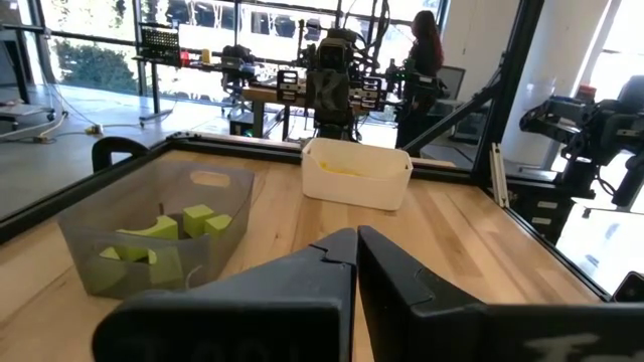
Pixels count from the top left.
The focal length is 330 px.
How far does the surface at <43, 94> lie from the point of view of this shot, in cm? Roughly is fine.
Estimated at 357cm.
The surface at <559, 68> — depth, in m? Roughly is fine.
3.59m, roughly.
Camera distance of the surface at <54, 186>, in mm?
The surface at <54, 186> sits about 2163mm away.
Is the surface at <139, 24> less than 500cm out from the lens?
yes
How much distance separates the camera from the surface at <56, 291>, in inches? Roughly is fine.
Looks like 12in.
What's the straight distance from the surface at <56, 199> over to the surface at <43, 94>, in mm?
I'd say 4303mm.
